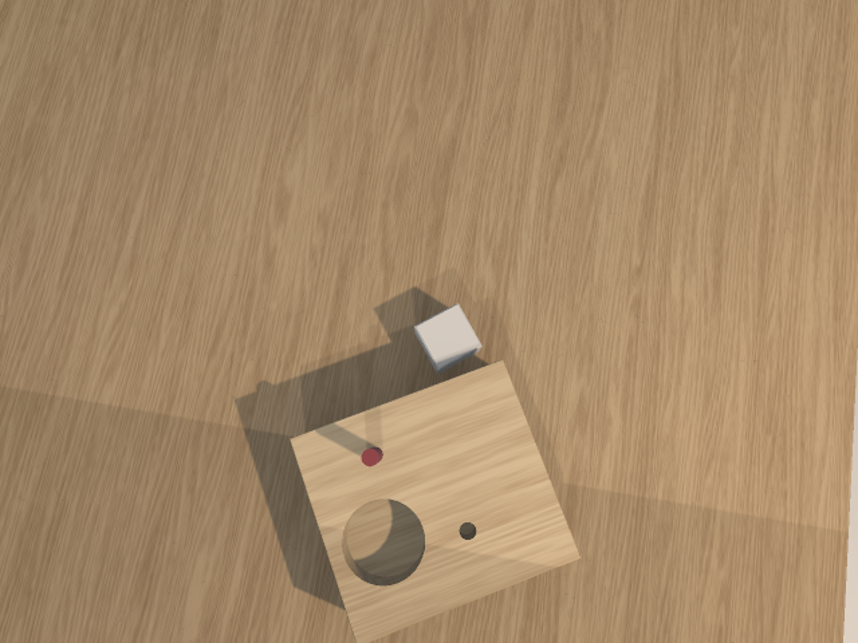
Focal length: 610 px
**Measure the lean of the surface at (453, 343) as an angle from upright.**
90°

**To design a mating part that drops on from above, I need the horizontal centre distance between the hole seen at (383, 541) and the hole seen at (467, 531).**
55 mm

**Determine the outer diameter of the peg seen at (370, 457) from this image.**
11 mm

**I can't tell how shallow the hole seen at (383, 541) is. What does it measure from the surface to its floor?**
24 mm

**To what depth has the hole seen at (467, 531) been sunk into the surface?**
21 mm

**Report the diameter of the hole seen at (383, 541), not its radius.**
54 mm

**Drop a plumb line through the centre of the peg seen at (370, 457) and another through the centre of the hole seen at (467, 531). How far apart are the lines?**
77 mm

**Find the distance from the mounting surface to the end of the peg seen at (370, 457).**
35 mm

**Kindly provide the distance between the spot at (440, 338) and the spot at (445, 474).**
95 mm

